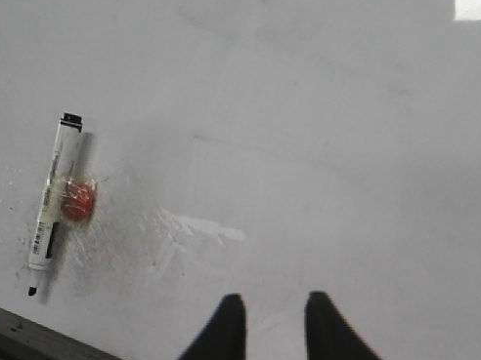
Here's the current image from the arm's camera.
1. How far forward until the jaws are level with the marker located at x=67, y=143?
~258 mm
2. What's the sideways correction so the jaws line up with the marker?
154 mm to the left
